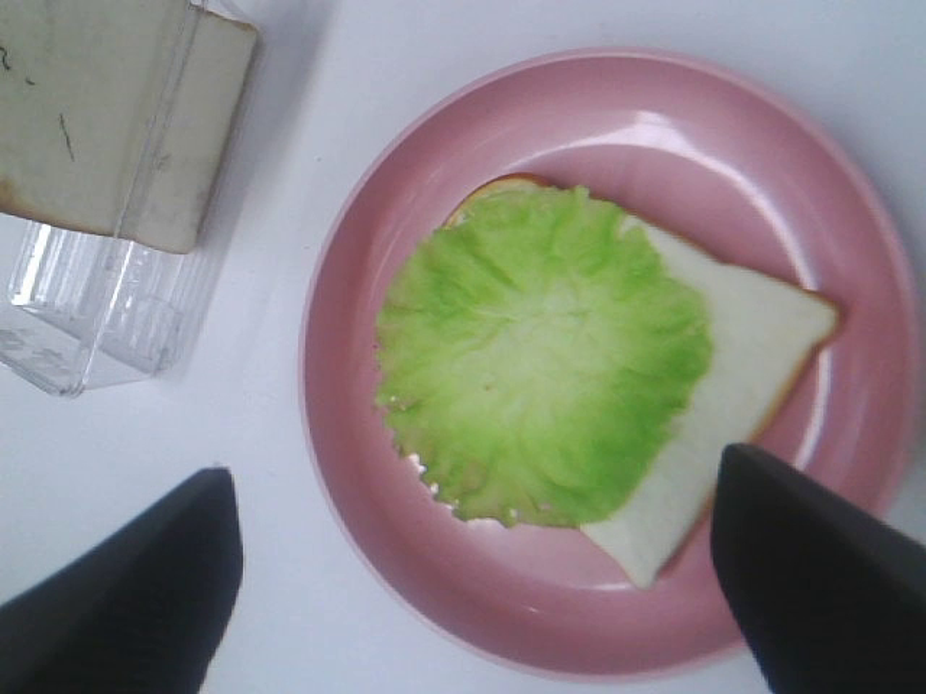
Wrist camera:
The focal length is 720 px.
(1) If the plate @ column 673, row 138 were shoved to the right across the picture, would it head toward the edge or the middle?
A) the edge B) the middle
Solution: A
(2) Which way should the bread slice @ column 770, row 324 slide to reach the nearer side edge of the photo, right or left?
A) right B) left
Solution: A
